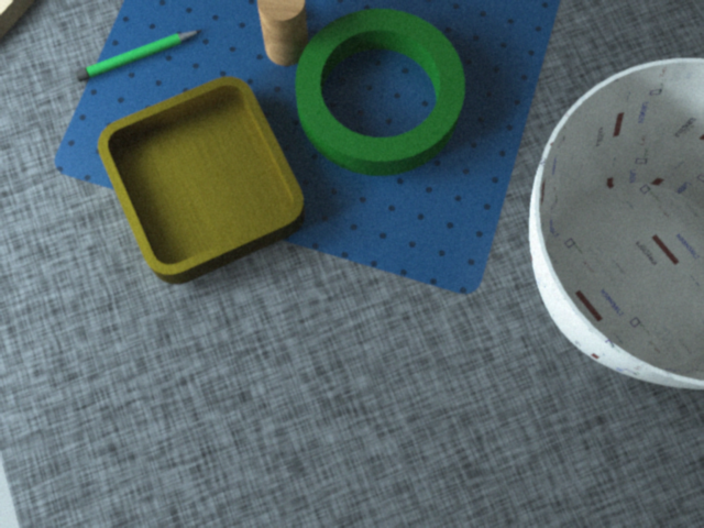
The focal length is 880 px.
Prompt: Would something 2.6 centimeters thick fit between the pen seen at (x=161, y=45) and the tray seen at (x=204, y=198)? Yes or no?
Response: yes

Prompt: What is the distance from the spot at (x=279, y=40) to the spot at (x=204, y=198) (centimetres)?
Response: 11.1 centimeters

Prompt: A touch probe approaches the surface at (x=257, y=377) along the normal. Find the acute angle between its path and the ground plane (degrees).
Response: 90°

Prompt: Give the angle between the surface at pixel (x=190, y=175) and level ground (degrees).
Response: 0°

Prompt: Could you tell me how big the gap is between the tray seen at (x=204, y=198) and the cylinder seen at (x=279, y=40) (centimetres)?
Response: 3.1 centimeters

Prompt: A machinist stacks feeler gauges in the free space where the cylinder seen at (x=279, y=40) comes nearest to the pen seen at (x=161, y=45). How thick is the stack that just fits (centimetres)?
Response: 4.3 centimeters

